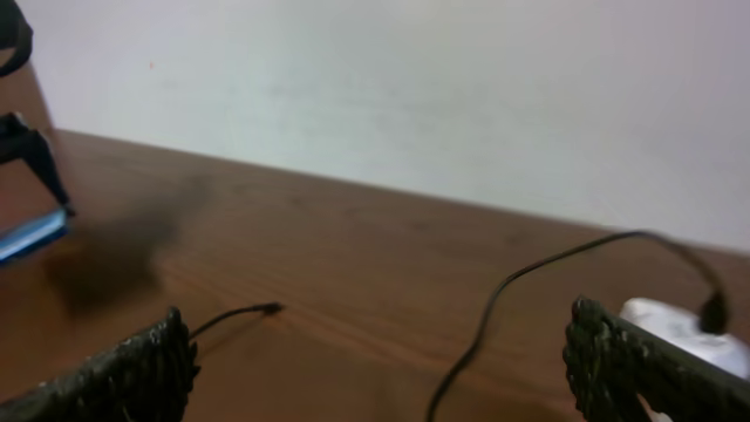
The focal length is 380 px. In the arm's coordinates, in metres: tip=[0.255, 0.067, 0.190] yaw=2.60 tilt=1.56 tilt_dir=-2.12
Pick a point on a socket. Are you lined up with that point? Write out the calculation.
Socket: pixel (686, 328)
Going straight down, the gripper lands: below the picture
Error right in the picture ≈ 0.245 m
Error up in the picture ≈ 0.154 m
Picture right, in the arm's axes = (cos(yaw), sin(yaw)) = (cos(2.60), sin(2.60)) = (-0.857, 0.516)
Picture up, in the arm's axes = (-sin(yaw), cos(yaw)) = (-0.516, -0.857)
Move = error right × picture right + error up × picture up = 0.245 × (-0.857, 0.516) + 0.154 × (-0.516, -0.857) = (-0.289, -0.006) m
Target = tip + move = (0.255, 0.067) + (-0.289, -0.006) = (-0.034, 0.061) m
Distance to move = √((-0.289)² + (-0.006)²) = 0.289 m
Lined up (within 0.02 m)? 0.289 ≥ 0.02, so no
